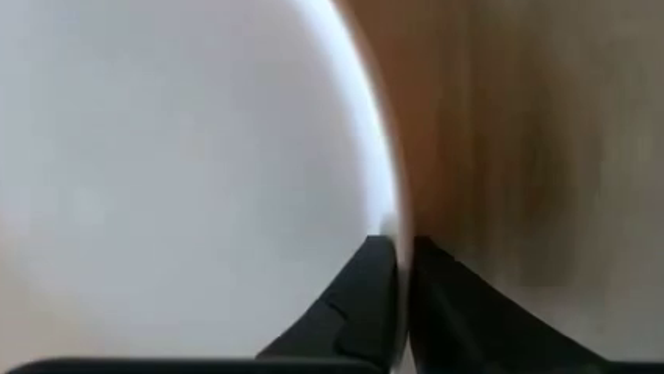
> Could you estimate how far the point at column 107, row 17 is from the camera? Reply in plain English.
It's roughly 12.3 centimetres from the lens.
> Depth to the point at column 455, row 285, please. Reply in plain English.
Somewhere near 8.0 centimetres.
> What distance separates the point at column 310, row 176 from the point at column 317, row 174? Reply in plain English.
Best guess: 0.2 centimetres.
